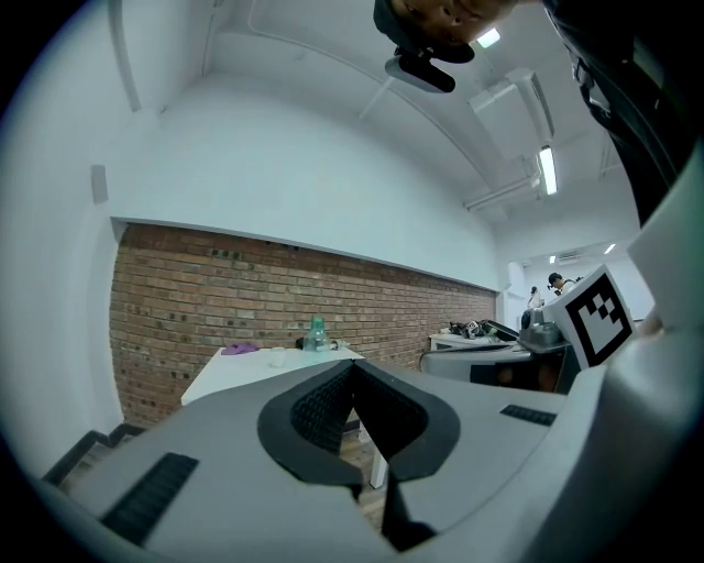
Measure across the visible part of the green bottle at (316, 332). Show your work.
Actual size ≈ 16.4 cm
Edge pixels: (316, 317), (316, 351)
Size in the image = 351 - 317 = 34 px
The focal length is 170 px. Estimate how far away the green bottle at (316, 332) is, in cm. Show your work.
Depth = focal length * actual size / size in the image = 170 * 16.4 / 34 = 82.0 cm
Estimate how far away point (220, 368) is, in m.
0.553
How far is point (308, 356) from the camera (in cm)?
74.5
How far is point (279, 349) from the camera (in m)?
0.706
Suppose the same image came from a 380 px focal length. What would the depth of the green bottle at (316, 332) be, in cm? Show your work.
Depth = focal length * actual size / size in the image = 380 * 16.4 / 34 = 183.3 cm
